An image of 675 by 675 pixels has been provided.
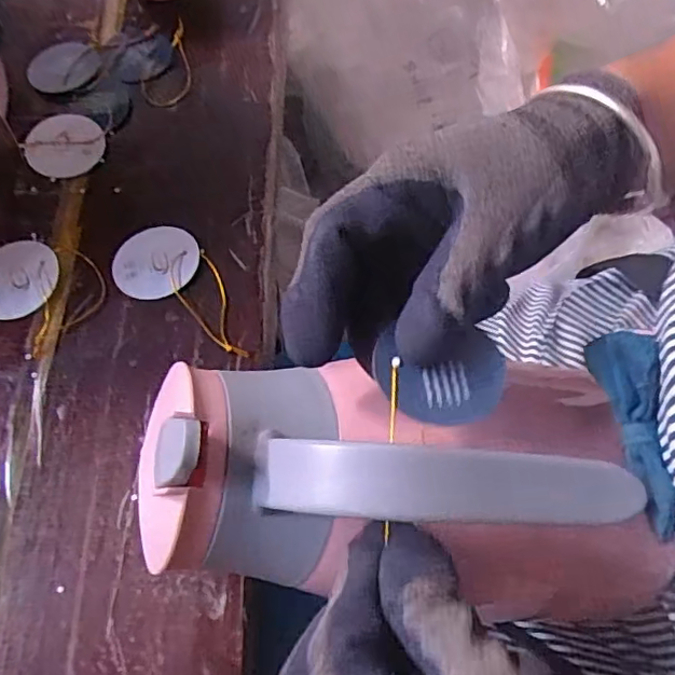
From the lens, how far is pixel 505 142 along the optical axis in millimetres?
245

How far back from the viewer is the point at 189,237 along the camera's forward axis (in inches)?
15.24

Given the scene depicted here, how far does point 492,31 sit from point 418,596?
0.542 meters

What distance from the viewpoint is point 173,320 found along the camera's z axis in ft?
1.208

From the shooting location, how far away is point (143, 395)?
1.157 ft

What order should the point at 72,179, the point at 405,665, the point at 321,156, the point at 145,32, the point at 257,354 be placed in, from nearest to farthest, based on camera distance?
the point at 405,665 → the point at 257,354 → the point at 72,179 → the point at 145,32 → the point at 321,156

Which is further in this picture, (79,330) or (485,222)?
(79,330)

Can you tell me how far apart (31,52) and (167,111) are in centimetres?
11.5

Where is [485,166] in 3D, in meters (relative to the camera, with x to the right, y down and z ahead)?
(0.059, -0.068, 0.244)

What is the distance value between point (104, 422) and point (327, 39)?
42.7 cm

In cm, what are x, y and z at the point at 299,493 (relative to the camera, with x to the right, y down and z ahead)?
(-1.3, 5.2, 20.5)

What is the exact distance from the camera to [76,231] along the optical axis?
39.1cm

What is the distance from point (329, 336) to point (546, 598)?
0.171m

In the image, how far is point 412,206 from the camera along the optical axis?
241mm

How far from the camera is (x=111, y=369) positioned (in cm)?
35.7

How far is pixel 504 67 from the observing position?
22.57 inches

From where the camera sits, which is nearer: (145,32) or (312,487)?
(312,487)

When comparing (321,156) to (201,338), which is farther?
(321,156)

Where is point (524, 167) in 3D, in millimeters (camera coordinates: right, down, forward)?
(74, -67, 243)

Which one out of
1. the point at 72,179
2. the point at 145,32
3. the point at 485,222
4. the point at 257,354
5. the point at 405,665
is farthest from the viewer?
the point at 145,32

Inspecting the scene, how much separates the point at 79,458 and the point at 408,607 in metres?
0.215

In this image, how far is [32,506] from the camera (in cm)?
32.6

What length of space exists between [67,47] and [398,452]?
416 millimetres
